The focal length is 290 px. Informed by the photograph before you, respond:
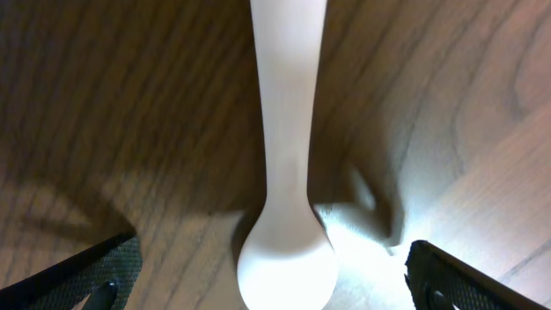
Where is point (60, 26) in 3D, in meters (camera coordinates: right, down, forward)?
(-0.054, -0.032, 0.070)

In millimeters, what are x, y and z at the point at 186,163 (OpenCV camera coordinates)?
(-27, 3, 86)

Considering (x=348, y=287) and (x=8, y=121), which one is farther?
(x=348, y=287)

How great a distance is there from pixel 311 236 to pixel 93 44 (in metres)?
0.08

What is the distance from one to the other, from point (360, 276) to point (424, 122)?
0.196 feet

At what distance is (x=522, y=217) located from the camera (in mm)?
101

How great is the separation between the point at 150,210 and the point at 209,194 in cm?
2.0

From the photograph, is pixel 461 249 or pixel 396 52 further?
pixel 461 249

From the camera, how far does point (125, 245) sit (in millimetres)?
86

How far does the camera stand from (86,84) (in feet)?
0.25

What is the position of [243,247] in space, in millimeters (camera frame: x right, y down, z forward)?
(-11, 30, 93)

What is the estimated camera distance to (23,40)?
71 millimetres

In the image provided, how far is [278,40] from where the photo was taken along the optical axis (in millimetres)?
72

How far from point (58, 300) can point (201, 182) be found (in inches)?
1.70

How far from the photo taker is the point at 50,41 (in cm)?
7.1

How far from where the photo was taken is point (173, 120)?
0.08 meters

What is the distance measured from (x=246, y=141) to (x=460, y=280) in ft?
0.21

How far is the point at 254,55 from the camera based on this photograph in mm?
76

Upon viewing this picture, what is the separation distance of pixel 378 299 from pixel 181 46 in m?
0.11

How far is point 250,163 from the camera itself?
87mm
